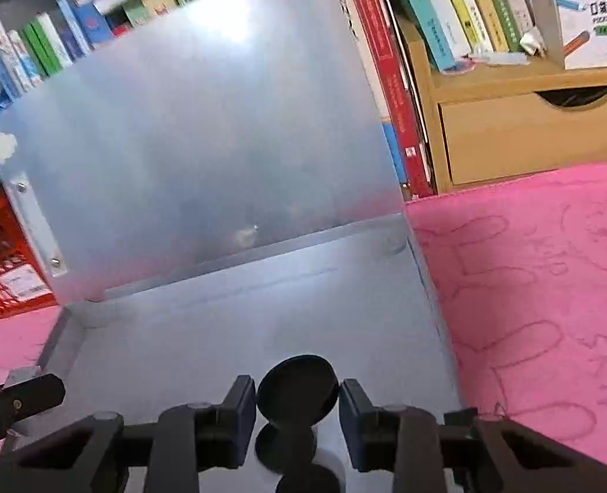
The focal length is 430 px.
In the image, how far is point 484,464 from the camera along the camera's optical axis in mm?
70

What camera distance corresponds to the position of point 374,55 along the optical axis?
286 mm

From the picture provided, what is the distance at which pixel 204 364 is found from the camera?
27.7 cm

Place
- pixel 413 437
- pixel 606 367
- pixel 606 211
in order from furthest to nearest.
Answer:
pixel 606 211, pixel 606 367, pixel 413 437

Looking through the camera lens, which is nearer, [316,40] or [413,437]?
[413,437]

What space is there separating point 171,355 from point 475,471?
255mm

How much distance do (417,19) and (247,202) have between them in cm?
19.9

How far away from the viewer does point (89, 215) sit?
0.338 metres

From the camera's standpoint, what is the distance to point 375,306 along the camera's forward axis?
0.268m

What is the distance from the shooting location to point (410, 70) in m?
0.293

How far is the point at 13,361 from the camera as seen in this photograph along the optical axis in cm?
36.6

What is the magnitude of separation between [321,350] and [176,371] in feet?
0.338

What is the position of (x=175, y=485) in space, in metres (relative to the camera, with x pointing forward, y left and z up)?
(0.060, 0.021, -0.038)

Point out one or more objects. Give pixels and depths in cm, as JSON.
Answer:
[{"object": "box floor", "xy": [196, 332], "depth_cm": 30.0}, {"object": "black round disc", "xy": [297, 389], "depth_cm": 14.4}]

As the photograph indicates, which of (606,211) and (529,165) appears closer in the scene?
(606,211)

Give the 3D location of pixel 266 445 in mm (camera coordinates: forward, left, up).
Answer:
(214, 20, -106)

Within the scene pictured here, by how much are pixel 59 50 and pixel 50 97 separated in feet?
0.144

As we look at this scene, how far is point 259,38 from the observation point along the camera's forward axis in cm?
29.1
